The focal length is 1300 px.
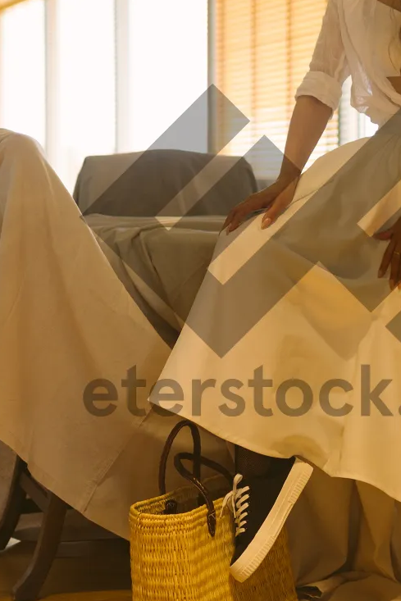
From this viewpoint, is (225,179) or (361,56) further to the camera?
(225,179)

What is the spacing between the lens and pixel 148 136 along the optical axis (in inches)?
291

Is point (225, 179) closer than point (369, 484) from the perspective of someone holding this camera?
No

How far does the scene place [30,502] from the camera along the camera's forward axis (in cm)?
245

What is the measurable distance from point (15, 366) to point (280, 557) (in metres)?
0.50

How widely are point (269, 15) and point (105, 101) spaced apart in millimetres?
2059

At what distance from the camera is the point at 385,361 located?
192cm

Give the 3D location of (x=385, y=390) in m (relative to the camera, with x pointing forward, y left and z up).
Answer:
(1.91, -0.27, -0.13)

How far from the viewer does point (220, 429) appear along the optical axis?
6.27ft

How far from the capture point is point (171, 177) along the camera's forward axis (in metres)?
3.62

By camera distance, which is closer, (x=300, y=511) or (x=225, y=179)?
(x=300, y=511)

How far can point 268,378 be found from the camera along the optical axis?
6.35 ft

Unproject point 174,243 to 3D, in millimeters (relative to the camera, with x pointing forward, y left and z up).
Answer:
(2206, 44, 96)

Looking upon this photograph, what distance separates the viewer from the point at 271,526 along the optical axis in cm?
190

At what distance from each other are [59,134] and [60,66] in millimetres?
450

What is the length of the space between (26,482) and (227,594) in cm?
60

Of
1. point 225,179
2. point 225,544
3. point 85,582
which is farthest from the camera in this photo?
point 225,179

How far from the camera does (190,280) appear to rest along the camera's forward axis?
2192 millimetres

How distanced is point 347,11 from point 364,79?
0.12 metres

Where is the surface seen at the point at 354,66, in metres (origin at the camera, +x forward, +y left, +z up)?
(2.14, -0.26, 0.39)

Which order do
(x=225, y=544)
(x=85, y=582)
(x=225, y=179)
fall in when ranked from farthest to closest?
(x=225, y=179) > (x=85, y=582) > (x=225, y=544)

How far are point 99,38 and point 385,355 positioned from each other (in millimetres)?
6328

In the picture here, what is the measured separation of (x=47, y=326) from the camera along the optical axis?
6.84 ft
